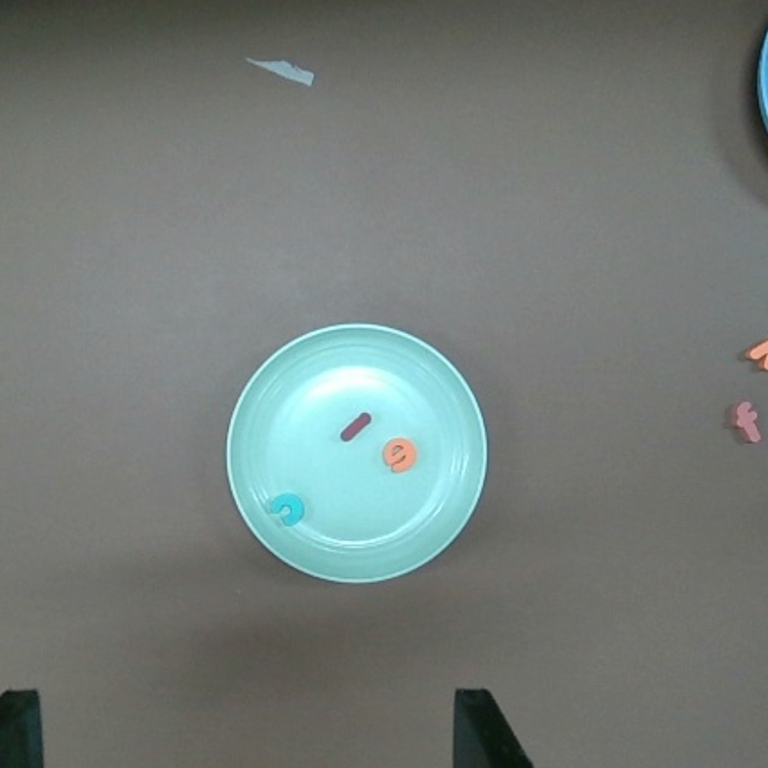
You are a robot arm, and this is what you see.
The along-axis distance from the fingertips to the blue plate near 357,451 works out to 0.387 meters.
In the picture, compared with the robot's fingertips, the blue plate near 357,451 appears higher.
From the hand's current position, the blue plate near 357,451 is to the right.
